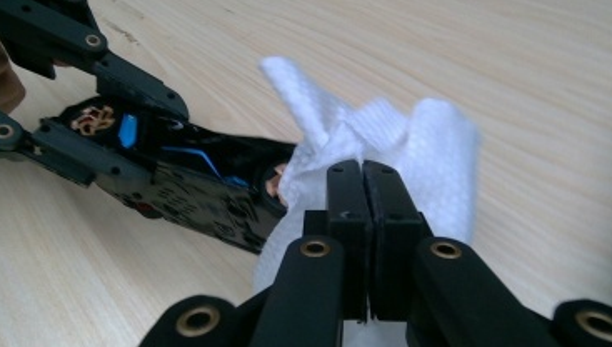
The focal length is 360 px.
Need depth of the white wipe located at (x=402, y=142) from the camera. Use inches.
4.7 in.

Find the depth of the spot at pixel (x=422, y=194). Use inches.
4.4 in.

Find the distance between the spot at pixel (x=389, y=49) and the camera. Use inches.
10.7 in.

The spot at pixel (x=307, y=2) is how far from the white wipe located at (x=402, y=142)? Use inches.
9.9 in.

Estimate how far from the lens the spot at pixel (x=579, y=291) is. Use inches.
6.1 in.

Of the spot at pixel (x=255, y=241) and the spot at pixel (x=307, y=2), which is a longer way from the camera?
The spot at pixel (x=307, y=2).

